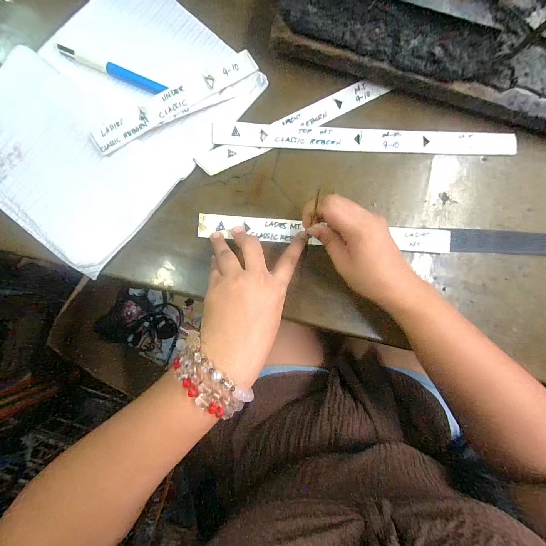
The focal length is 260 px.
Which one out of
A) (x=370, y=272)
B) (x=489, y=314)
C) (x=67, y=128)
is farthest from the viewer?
(x=489, y=314)

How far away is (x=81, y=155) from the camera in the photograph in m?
0.264

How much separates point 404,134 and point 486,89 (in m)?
0.085

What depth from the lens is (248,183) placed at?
0.288 m

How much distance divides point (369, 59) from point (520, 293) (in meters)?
0.309

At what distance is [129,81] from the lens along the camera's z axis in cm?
26.9

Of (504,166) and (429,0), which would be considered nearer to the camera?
(429,0)

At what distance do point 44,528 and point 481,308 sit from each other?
0.450m

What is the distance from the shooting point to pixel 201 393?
181mm

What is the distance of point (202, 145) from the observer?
27.8 centimetres

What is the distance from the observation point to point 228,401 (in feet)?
0.609

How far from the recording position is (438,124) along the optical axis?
308 mm

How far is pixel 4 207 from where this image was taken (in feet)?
0.894

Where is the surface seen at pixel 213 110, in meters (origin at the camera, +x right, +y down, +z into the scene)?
(-0.065, -0.178, 0.281)

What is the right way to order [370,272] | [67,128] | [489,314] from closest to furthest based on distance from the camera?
[370,272]
[67,128]
[489,314]

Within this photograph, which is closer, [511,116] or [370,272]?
[370,272]

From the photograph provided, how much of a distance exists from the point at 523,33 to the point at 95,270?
47.2cm

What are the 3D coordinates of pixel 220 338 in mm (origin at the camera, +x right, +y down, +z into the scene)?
(-39, 50, 193)

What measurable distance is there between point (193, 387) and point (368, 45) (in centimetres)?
35.4

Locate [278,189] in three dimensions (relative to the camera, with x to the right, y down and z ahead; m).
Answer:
(0.007, -0.094, 0.288)

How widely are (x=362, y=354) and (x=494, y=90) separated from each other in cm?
36.7

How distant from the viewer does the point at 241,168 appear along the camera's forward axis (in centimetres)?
28.7

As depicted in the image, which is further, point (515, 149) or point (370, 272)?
point (515, 149)
